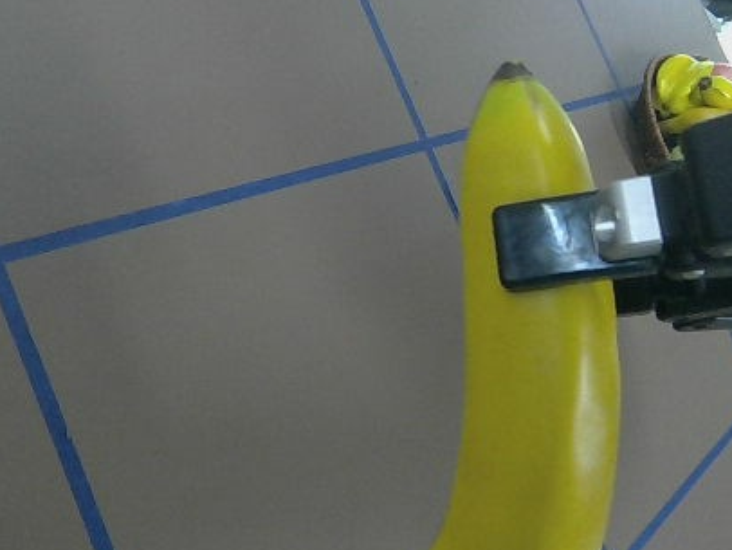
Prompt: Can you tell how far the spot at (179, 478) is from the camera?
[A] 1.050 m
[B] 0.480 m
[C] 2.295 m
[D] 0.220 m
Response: B

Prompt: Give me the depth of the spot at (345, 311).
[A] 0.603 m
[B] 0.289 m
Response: A

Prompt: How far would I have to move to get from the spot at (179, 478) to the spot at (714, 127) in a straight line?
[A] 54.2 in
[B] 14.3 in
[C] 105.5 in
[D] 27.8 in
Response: B

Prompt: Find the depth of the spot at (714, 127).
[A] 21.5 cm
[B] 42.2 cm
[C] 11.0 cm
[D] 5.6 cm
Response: A

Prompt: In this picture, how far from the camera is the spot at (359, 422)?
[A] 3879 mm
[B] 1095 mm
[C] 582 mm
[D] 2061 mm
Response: C

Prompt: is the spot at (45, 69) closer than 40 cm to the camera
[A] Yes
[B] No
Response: B

